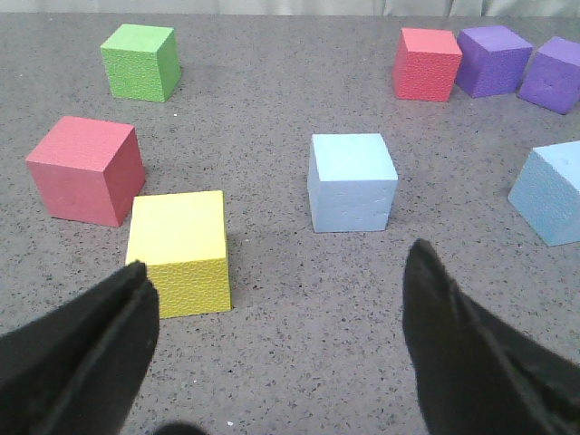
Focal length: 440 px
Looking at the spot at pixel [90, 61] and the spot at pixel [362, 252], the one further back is the spot at pixel [90, 61].
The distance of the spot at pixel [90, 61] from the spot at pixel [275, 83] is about 0.24 metres.
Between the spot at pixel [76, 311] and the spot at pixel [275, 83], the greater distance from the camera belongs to the spot at pixel [275, 83].
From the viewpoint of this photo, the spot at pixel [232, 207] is 0.39 metres away.
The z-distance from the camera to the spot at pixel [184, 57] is 0.59 metres.
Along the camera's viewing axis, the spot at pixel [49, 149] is 0.34 metres out.
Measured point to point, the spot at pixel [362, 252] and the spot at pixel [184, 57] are 0.38 metres apart.
